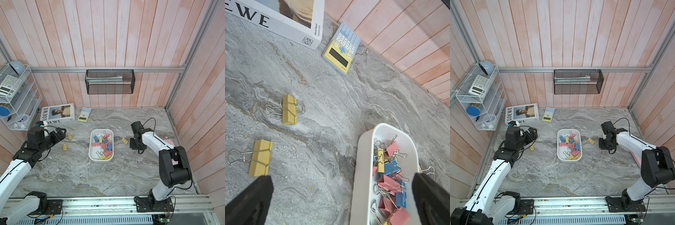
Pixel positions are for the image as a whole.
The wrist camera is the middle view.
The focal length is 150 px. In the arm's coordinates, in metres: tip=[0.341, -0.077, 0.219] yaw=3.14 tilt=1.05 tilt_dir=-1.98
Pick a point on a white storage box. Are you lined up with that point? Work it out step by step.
White storage box: at (360, 166)
Spot straight below the gripper: (273, 175)
Gap right in the picture: about 0.164 m
Gap up in the picture: about 0.015 m
Picture right, in the arm's axes = (cos(yaw), sin(yaw)) = (cos(3.14), sin(3.14)) = (-1.000, 0.002)
Picture up, in the arm's axes = (-sin(yaw), cos(yaw)) = (-0.002, -1.000)
Move = gap right * picture right + gap up * picture up = 0.164 * (-1.000, 0.002) + 0.015 * (-0.002, -1.000) = (-0.164, -0.015) m
Target = tip + move = (0.341, -0.077) + (-0.164, -0.015) = (0.177, -0.092) m
Length of the move = sqrt((-0.164)^2 + (-0.015)^2) = 0.165 m
Lined up (within 0.02 m)? 0.165 >= 0.02, so no
